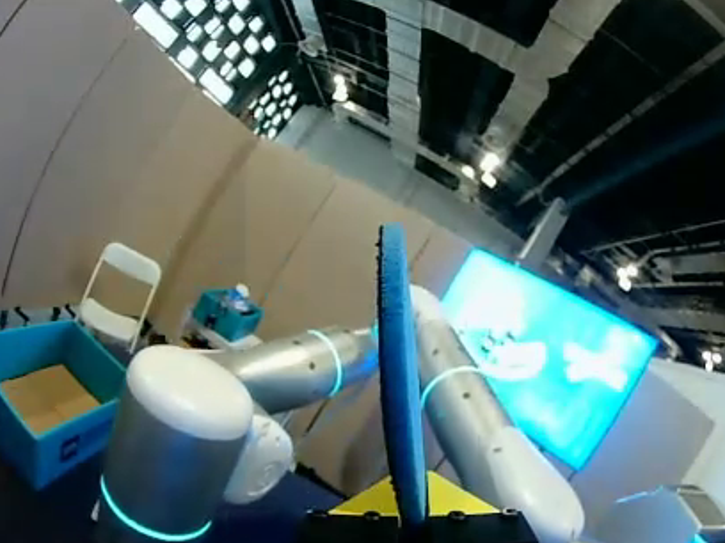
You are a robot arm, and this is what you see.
farther one between point <615, 458> and point <317, 142> = Point <317, 142>.
farther object (point <422, 228> | point <349, 87>) = Point <349, 87>.
more distant of point <180, 119> / point <304, 71> = Point <304, 71>.
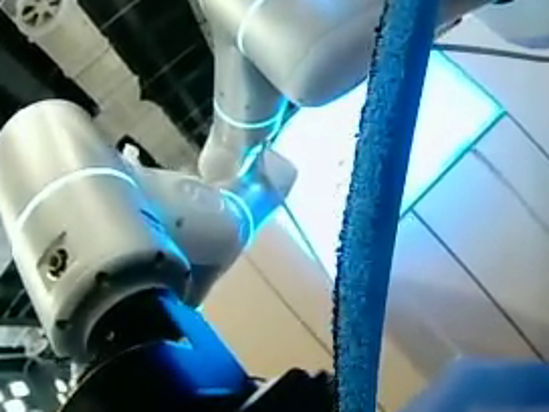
farther one between point <364, 380> and point <449, 166> = Point <449, 166>.
farther object (point <420, 204> | point <334, 198>) = Point <420, 204>.
more distant of point <362, 370> / point <547, 192> = Point <547, 192>.
